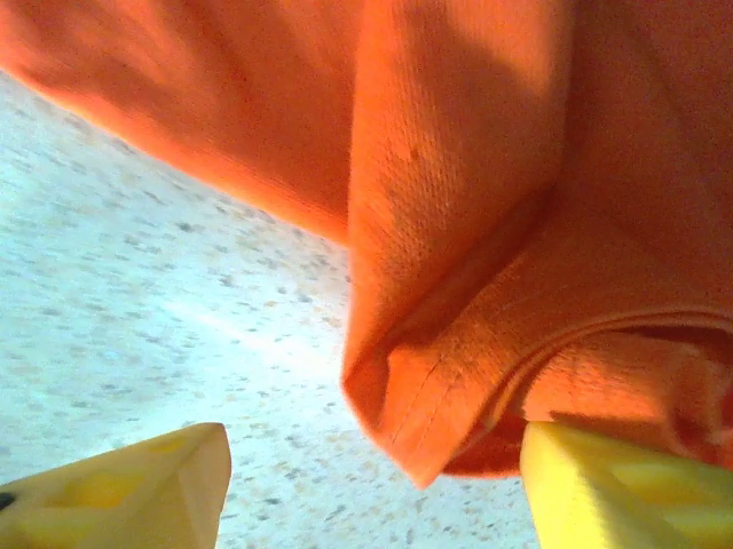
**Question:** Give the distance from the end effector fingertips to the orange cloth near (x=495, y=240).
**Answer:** about 0.058 metres

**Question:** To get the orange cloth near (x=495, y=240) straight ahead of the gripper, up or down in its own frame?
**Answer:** up

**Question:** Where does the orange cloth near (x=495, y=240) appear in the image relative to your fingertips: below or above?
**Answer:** above

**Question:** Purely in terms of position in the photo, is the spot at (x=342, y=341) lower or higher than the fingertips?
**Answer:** higher

